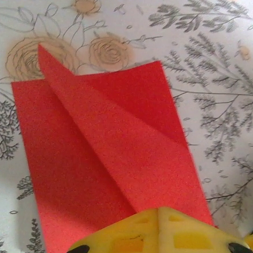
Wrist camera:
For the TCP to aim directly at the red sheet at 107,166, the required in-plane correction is three centimetres to the left and zero centimetres up.
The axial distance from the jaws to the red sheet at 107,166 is four centimetres.
